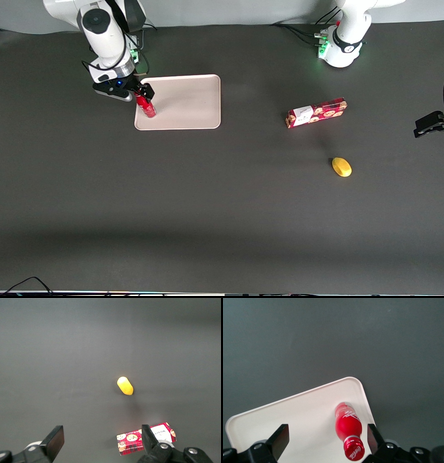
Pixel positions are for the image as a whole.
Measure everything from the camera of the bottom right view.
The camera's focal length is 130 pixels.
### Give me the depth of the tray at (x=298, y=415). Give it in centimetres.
36.2

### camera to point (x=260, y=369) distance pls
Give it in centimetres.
35.1

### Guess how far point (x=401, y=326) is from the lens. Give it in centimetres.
35.3

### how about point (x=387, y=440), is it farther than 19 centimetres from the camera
yes

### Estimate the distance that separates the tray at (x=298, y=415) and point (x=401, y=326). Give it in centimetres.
36.5

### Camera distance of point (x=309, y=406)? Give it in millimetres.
361

